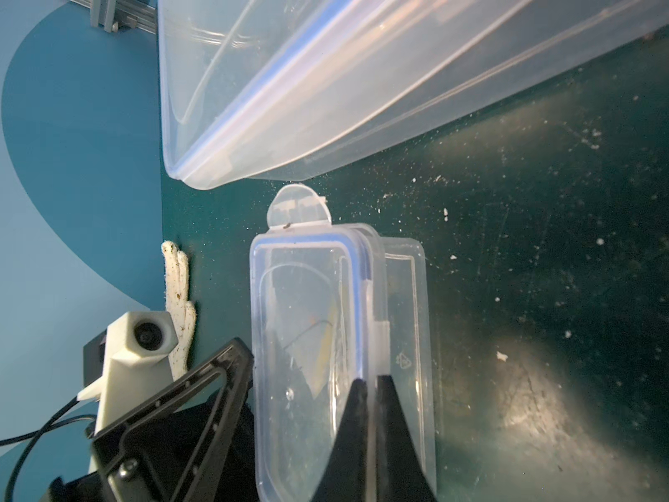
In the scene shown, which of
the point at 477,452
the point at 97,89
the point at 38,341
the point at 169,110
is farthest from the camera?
the point at 97,89

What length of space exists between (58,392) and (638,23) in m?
0.745

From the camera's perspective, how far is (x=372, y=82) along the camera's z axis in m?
0.070

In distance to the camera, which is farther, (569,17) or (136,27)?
(136,27)

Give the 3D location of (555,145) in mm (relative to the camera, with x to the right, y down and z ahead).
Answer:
(83, -37, 95)

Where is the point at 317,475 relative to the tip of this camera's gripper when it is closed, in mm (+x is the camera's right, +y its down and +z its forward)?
(-17, 41, 27)

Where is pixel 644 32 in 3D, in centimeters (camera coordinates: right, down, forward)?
(9.8, -6.4, 7.6)

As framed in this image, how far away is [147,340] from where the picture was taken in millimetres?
197

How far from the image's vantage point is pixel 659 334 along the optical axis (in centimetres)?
7.8

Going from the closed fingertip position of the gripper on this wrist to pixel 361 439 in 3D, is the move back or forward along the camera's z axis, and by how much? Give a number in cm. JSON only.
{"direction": "back", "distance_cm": 2.6}

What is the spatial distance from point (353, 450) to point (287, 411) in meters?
0.078

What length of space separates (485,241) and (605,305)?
1.76 inches

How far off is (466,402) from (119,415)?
179mm

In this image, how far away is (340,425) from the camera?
75 mm

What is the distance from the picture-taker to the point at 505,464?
0.376ft

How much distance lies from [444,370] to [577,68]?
127 mm

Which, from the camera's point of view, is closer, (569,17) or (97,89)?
(569,17)

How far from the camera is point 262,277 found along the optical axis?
0.464 feet

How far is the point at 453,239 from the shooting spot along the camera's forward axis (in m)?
0.128

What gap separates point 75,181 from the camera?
532 mm

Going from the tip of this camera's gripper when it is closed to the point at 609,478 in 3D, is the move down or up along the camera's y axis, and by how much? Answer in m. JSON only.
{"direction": "down", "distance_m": 0.026}

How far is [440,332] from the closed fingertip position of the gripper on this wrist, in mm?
57

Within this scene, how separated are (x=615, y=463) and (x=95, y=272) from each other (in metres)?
0.683

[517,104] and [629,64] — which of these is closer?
[629,64]

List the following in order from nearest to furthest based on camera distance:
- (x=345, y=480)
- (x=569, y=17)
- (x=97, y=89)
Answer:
(x=345, y=480) → (x=569, y=17) → (x=97, y=89)

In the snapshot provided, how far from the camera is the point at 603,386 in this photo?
0.291 ft

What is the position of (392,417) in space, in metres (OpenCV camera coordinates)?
(0.016, 0.041, 0.076)
